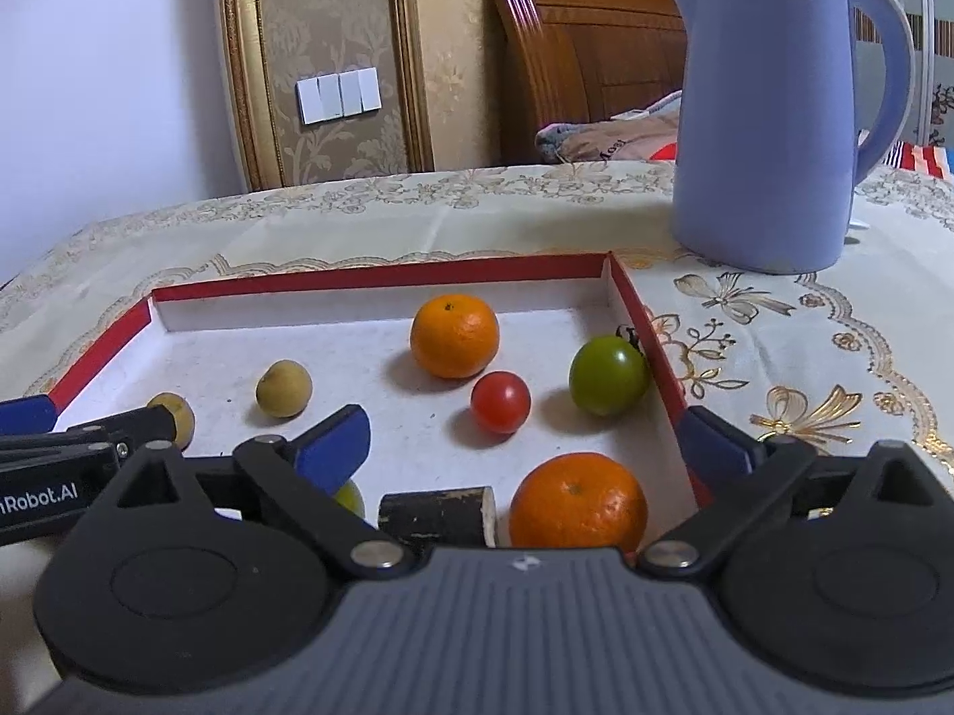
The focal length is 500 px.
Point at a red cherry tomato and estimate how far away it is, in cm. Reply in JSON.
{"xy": [499, 397], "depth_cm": 19.9}
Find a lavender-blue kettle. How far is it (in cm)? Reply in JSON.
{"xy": [772, 160], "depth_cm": 30.3}
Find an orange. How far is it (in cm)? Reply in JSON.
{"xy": [577, 501], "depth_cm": 13.8}
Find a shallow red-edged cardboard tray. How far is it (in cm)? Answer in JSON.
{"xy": [207, 339], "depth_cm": 28.3}
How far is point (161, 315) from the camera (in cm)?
28.5
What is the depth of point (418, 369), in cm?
25.1
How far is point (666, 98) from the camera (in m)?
1.424
